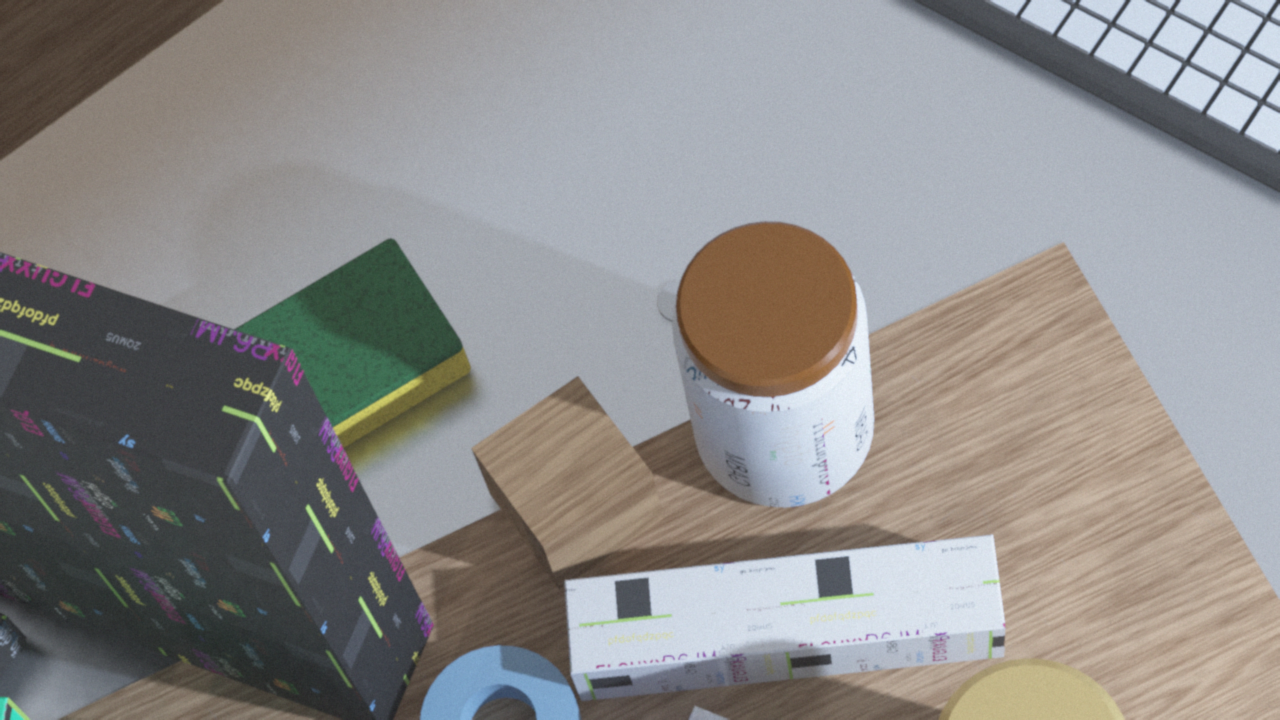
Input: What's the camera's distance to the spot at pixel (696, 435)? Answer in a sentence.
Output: Along the camera's viewing axis, the spot at pixel (696, 435) is 1.24 metres out.
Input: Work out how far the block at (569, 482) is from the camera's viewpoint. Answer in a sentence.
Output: From the viewpoint of this photo, the block at (569, 482) is 1.22 metres away.
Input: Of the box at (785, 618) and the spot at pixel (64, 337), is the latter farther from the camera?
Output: No
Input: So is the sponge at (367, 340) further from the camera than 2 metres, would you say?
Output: No
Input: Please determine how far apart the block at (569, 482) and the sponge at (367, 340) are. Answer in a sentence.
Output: The Euclidean distance from the block at (569, 482) to the sponge at (367, 340) measures 0.12 metres.
